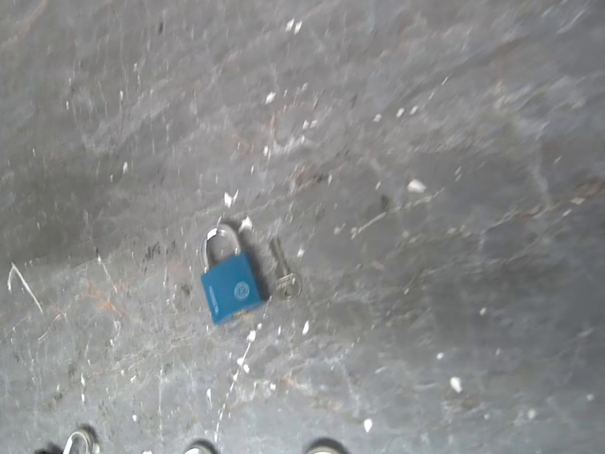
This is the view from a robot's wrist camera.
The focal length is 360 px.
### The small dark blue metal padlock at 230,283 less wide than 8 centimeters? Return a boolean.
True

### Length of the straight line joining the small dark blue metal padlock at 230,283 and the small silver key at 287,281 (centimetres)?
Looks like 3.7 centimeters.

